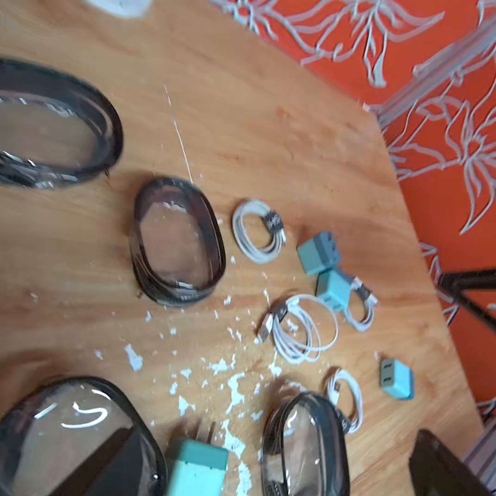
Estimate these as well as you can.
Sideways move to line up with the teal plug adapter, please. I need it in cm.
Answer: About 5.9 cm to the left.
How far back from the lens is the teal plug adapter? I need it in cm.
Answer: It's about 21.7 cm away.
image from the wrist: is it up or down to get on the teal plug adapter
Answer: Direction: down.
